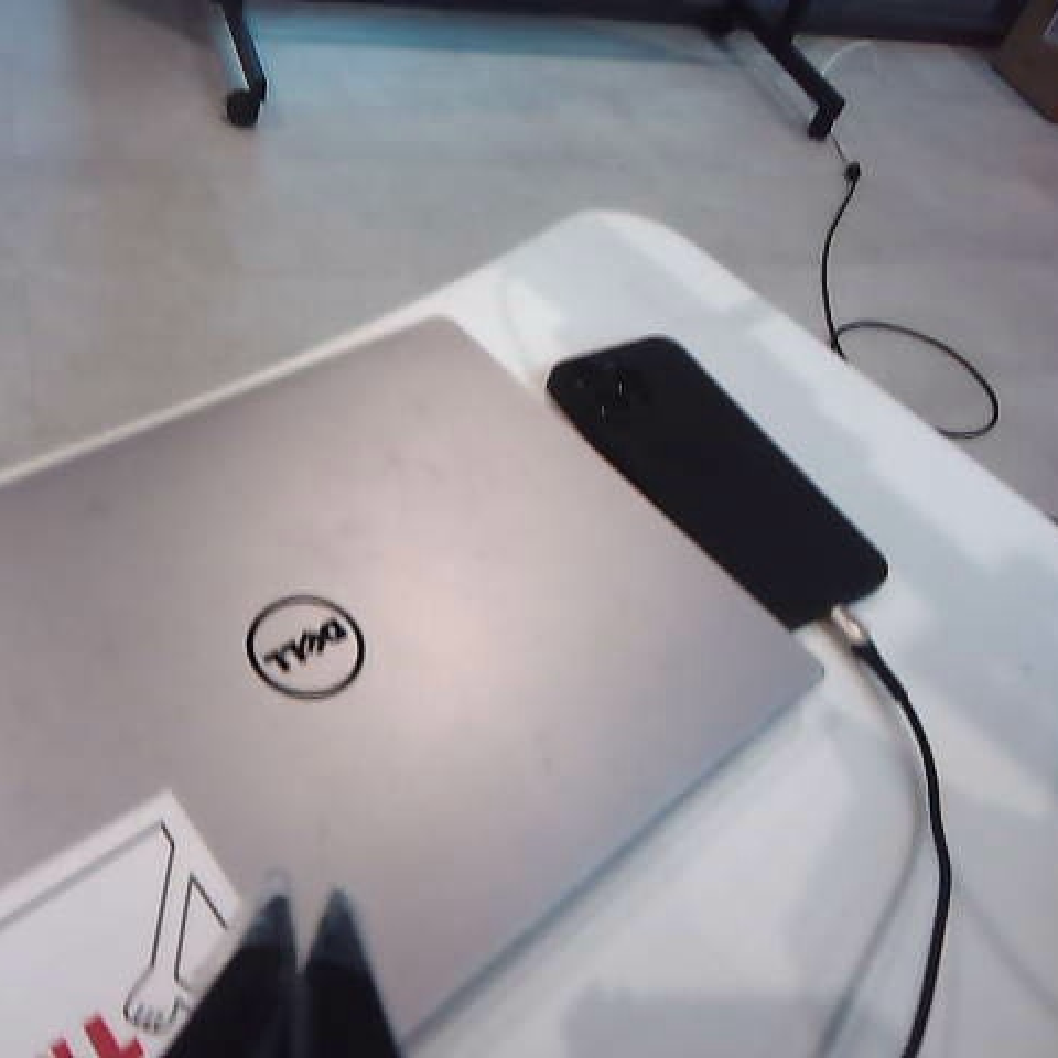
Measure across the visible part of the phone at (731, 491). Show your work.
Real size ≈ 16.2 cm
Edge pixels: (594, 354), (843, 603)
Apparent size = √((843 - 594)² + (603 - 354)²) = 352 px
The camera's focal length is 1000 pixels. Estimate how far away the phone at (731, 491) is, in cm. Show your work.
Depth = focal length × real size / apparent size = 1000 × 16.2 / 352 = 46.0 cm
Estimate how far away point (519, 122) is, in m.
2.052
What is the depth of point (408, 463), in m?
0.402
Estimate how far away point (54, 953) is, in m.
0.266
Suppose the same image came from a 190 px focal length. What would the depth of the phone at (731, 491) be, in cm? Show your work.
Depth = focal length × real size / apparent size = 190 × 16.2 / 352 = 8.7 cm
